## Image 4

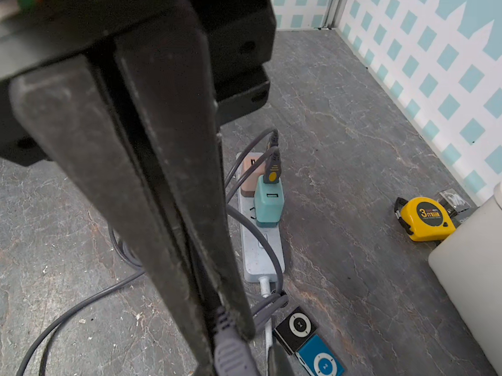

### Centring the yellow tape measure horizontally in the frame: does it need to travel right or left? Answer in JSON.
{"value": "left"}

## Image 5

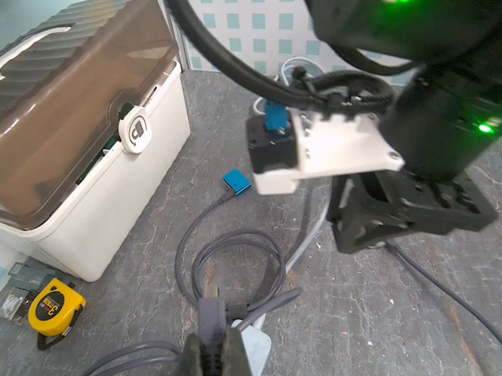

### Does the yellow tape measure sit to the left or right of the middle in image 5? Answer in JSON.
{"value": "left"}

